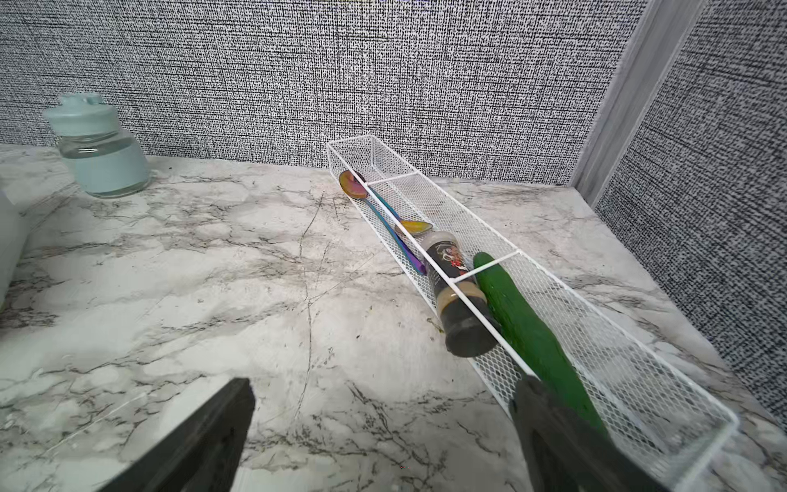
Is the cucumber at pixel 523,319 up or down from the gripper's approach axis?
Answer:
down
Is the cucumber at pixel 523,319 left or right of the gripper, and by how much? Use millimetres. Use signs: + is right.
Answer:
104
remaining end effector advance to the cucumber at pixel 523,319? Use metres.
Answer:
0.098
